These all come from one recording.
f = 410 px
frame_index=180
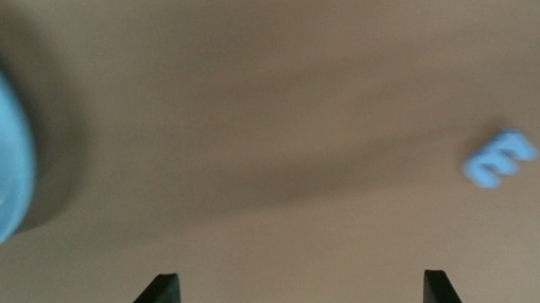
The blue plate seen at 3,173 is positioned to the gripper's left.
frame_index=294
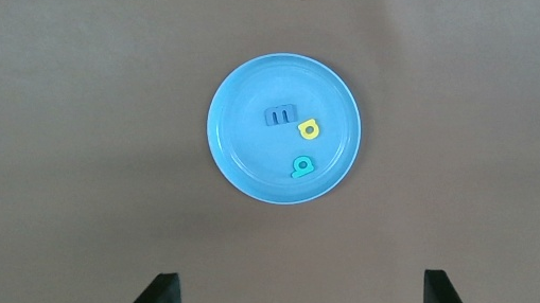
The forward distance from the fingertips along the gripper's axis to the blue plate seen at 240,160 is 15.2 inches.
